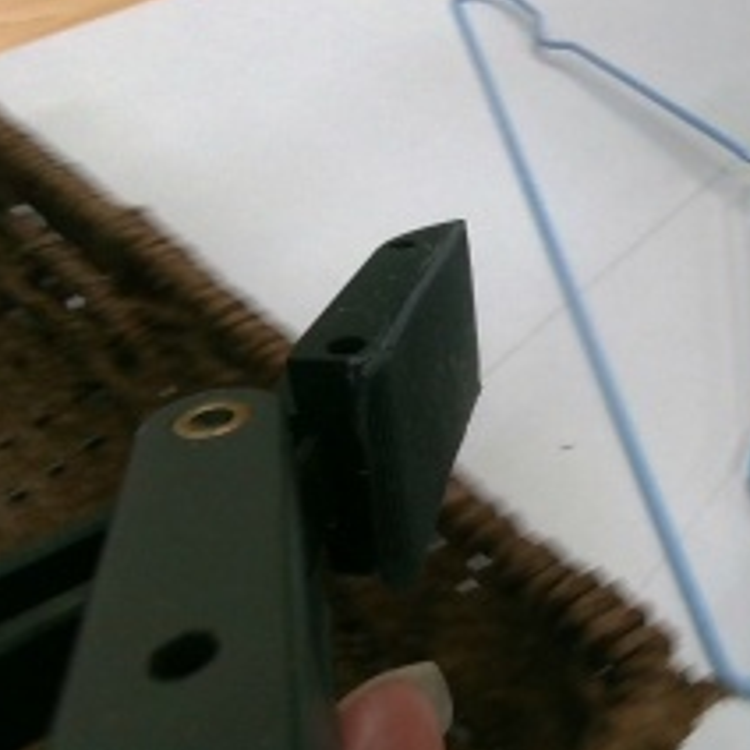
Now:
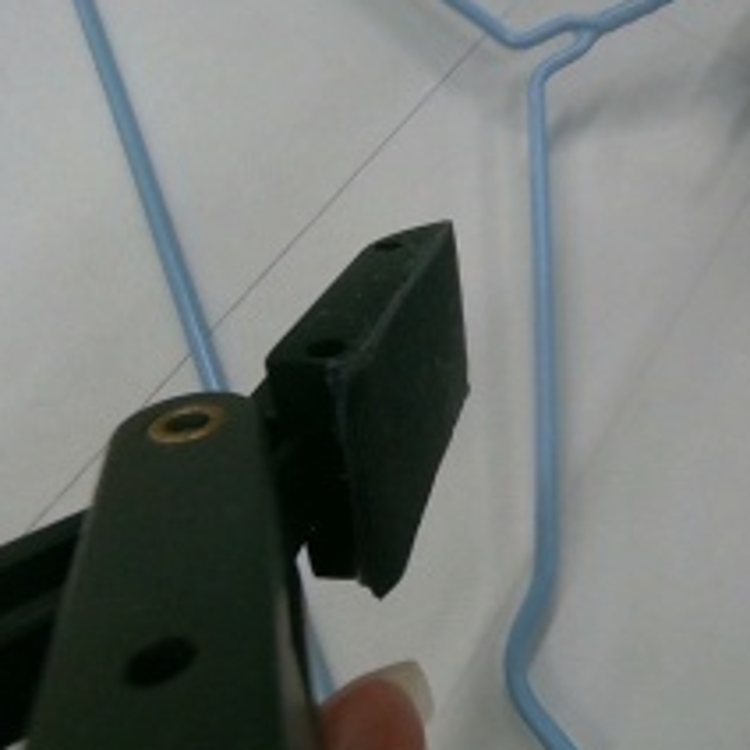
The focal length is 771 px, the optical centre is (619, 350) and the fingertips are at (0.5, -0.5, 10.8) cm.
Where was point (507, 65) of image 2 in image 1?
[743, 177]
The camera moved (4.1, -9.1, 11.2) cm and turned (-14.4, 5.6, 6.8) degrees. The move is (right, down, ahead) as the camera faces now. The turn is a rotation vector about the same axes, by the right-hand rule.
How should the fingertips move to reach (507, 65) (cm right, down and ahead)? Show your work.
Match in image 1: (743, 177)
Lens distortion: small
Corrected for the turn = (743, 177) rotated by (14.4, -5.6, -6.8) degrees = (639, -51)
Disparity in x = 639 - 507 = 132 px
Pixels from centre = 639 - 619 = 20 px
Depth = (focal length * move right - pixels from centre * move ahead) / disparity = (771 * 4.1 - 20 * 11.2) / 132 = (3161.1 - 224) / 132 = 2937.1 / 132 = 22.3 cm
Right of the camera = (x - centre x) * depth / focal length = (507 - 619) * 22.3 / 771 = -3.2 cm
Down from the camera = (y - centre y) * depth / focal length = (65 - 350) * 22.3 / 771 = -8.2 cm
From the fingertips = (right, down, depth) - fingertips = (-3.2, -8.2, 22.3) - (0.5, -0.5, 10.8) = (-3.7, -7.7, 11.5) cm
Between the fingers? no
